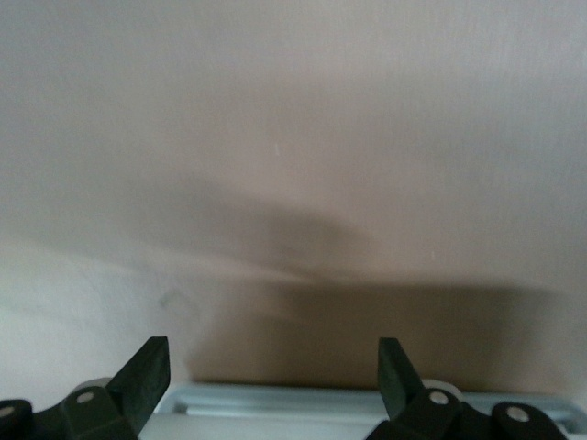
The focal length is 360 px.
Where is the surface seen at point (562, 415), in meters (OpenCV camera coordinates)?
(0.169, 0.122, 0.224)

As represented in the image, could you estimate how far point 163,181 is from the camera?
0.175 metres

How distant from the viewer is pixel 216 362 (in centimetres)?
24.6

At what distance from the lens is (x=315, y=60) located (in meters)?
0.140

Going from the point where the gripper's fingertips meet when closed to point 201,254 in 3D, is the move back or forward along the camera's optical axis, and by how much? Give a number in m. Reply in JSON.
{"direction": "forward", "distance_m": 0.032}

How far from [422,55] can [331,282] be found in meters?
0.120

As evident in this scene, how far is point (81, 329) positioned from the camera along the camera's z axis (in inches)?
9.48

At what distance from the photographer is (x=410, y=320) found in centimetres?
20.8

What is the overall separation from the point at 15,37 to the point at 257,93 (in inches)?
4.02

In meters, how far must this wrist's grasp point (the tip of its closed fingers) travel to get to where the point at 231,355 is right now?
0.087

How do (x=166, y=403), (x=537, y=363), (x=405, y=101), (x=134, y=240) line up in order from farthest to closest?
(x=166, y=403), (x=537, y=363), (x=134, y=240), (x=405, y=101)

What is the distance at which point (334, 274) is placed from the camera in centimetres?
19.6

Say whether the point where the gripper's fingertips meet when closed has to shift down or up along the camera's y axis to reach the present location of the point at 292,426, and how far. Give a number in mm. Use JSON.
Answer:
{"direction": "down", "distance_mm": 75}

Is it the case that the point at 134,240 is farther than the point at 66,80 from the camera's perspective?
Yes

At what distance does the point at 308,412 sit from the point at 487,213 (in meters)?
0.173

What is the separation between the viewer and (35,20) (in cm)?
14.2

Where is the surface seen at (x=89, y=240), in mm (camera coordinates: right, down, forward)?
(-117, 9, 199)

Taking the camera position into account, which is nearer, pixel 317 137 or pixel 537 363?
pixel 317 137

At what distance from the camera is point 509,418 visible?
0.093 meters

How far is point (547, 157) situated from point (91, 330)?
281 mm

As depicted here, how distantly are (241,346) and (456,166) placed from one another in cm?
17.0

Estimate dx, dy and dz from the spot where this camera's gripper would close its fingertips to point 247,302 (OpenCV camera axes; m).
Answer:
(-0.019, -0.016, 0.048)

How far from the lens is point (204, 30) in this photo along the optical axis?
138mm

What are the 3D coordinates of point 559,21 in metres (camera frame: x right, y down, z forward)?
(0.094, -0.072, 0.126)

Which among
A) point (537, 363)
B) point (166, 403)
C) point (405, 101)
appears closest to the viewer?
point (405, 101)

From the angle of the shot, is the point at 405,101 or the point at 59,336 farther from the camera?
the point at 59,336

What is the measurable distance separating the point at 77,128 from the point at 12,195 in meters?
0.062
